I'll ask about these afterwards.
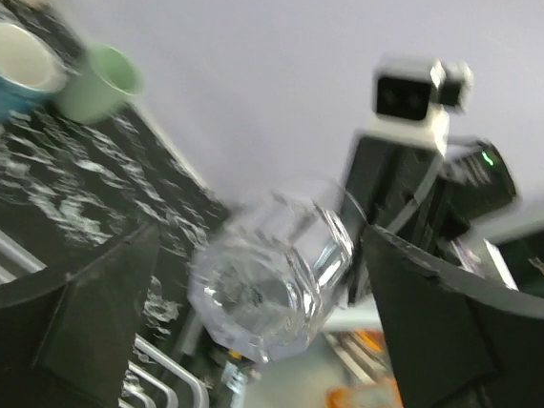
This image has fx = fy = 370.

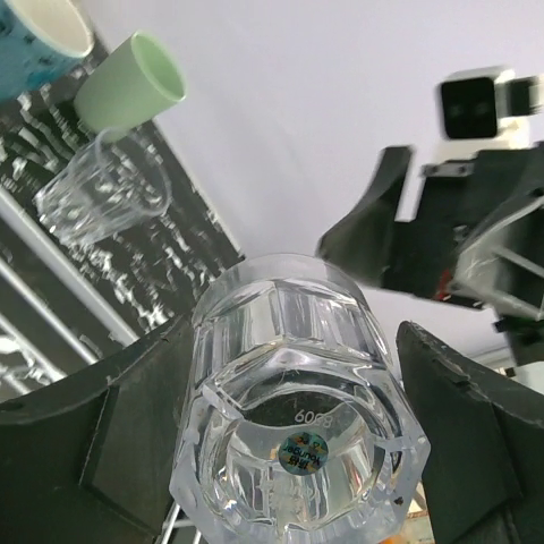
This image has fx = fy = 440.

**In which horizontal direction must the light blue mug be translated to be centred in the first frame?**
right

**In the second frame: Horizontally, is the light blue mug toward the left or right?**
left

